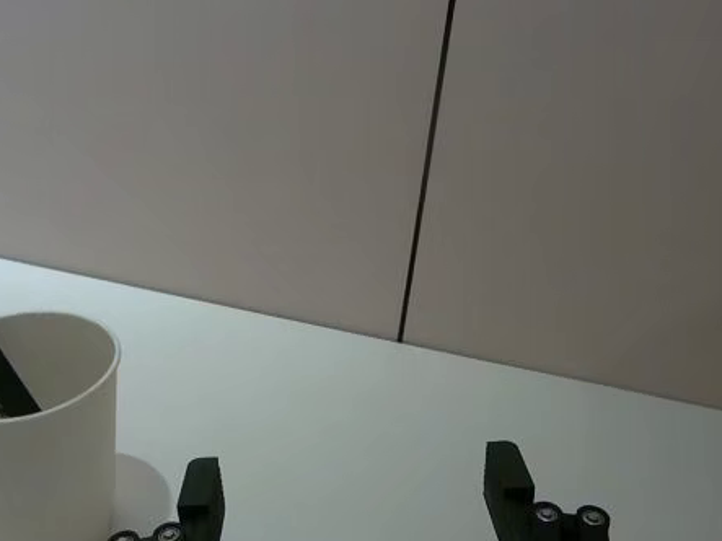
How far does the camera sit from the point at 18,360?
0.367 metres

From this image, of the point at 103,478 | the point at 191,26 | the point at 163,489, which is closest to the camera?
the point at 103,478

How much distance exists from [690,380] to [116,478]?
1.603 feet

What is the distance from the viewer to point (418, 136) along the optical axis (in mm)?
528

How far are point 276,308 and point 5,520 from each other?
32.6cm

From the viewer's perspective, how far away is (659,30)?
0.461 meters

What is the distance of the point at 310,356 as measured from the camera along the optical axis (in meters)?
0.581

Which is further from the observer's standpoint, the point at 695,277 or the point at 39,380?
the point at 695,277

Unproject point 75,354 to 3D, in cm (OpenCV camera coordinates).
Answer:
(-17.2, 5.1, 37.9)

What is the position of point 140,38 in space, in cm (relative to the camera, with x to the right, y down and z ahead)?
(-18.6, -19.6, 53.6)

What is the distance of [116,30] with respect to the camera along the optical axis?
1.759 feet

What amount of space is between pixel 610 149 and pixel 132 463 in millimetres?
430

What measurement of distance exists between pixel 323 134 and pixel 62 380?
28.5cm

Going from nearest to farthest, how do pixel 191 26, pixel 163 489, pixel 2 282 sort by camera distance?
1. pixel 163 489
2. pixel 191 26
3. pixel 2 282

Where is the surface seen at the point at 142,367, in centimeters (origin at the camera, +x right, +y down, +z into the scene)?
(-18.8, 8.3, 54.4)

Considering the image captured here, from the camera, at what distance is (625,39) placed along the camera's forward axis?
468 millimetres

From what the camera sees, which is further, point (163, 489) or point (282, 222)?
point (282, 222)

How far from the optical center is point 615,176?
512 millimetres

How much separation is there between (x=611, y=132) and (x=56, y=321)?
41.7 centimetres

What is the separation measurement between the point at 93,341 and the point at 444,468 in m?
0.275

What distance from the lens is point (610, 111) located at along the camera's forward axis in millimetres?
492

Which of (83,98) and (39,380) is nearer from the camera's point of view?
(39,380)

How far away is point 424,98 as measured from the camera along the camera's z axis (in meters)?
0.514
